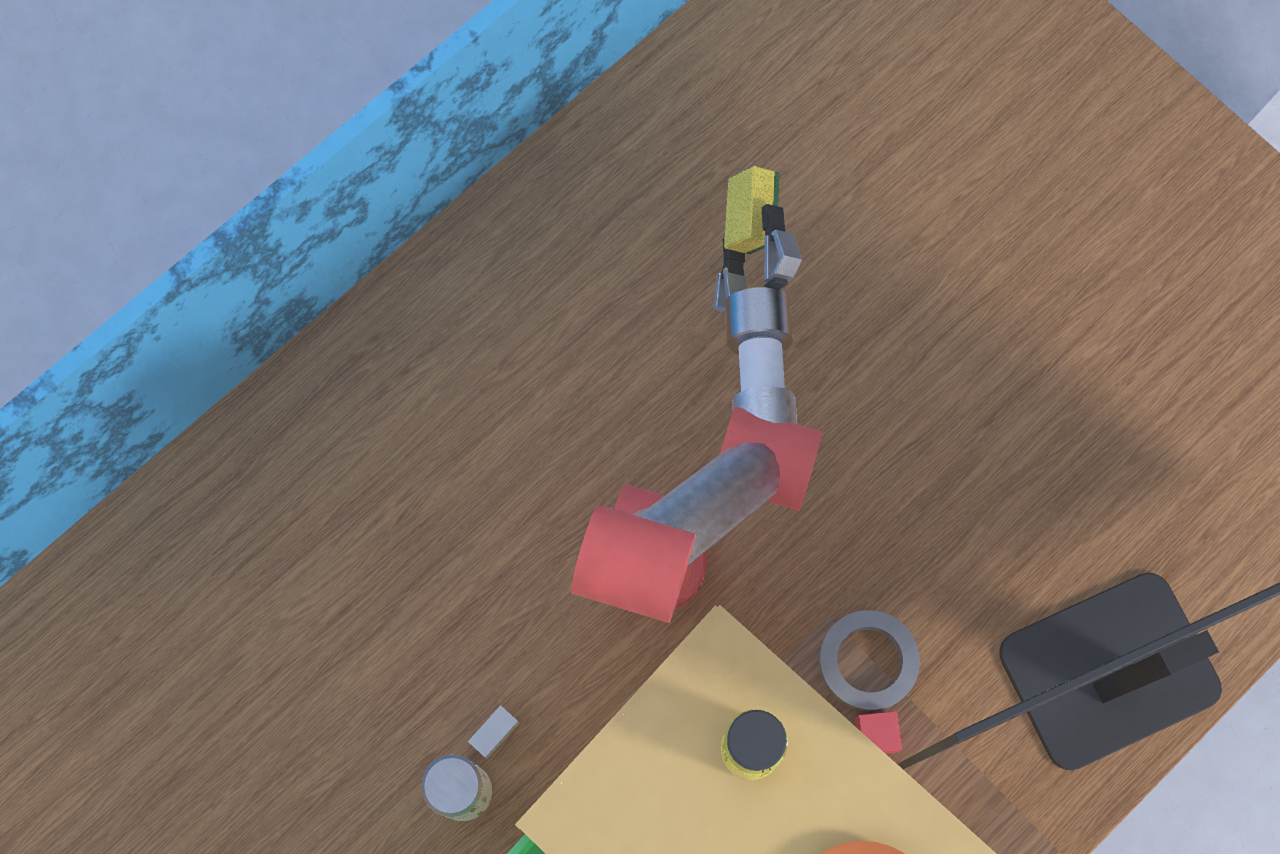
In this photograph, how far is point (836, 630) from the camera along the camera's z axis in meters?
1.963

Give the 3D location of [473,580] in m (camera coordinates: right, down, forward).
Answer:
(-0.197, 0.182, 2.009)

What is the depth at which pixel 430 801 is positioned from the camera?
71.75 inches

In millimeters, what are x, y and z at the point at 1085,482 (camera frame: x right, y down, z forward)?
(535, 67, 2034)

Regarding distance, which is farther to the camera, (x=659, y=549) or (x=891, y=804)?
(x=891, y=804)

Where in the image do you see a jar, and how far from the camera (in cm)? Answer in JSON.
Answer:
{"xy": [754, 744], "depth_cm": 160.3}

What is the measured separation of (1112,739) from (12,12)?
7.310ft

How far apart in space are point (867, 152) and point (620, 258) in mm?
344

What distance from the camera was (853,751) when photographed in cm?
171.2

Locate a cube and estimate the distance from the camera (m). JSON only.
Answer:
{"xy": [881, 730], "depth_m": 1.913}

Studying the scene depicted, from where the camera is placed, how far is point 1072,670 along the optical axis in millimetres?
1965

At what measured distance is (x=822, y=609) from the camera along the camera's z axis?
1996 mm

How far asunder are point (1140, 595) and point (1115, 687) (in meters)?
0.150

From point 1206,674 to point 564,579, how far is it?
2.475 feet

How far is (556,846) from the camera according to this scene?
5.545 feet

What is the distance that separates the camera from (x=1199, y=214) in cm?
212.3

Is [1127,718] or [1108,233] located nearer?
[1127,718]

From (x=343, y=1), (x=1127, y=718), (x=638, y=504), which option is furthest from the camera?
(x=343, y=1)

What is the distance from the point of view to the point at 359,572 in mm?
2013
